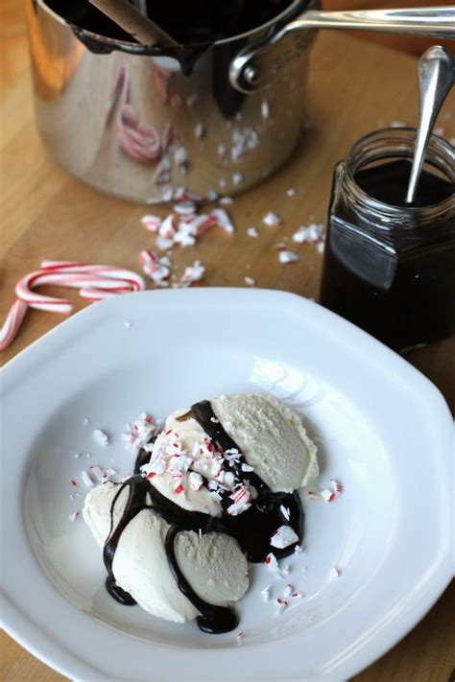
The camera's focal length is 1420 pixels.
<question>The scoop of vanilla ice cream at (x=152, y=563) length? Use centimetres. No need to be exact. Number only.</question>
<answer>8</answer>
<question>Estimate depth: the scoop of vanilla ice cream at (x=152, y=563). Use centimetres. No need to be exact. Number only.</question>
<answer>63</answer>
